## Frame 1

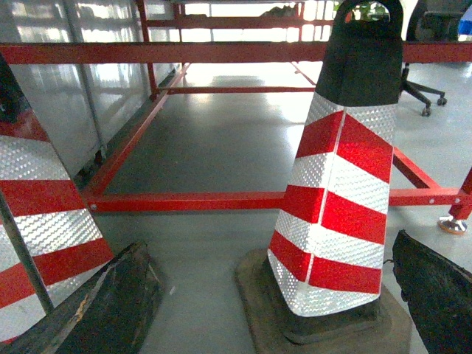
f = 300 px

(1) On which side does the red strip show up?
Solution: Right
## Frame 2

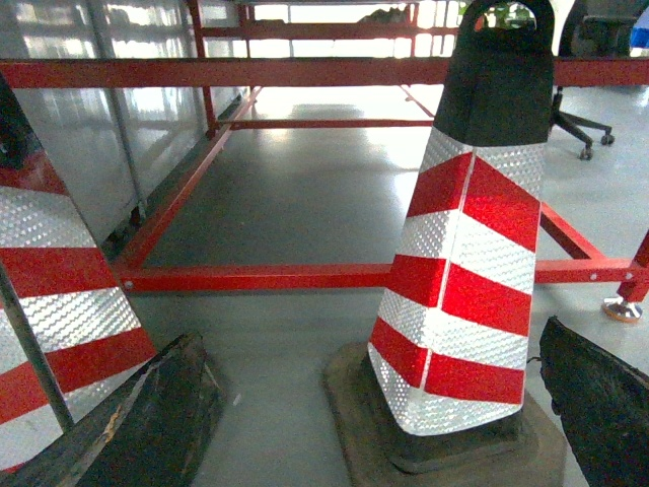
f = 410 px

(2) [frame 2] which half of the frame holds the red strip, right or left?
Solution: Right
